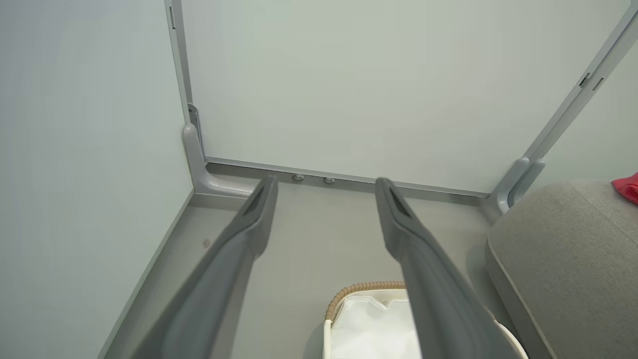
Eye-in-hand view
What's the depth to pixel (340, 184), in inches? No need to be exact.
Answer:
33 in
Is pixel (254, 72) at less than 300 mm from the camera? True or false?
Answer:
False
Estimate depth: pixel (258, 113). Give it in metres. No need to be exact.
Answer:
0.62 m
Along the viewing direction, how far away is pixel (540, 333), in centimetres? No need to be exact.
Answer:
42 cm
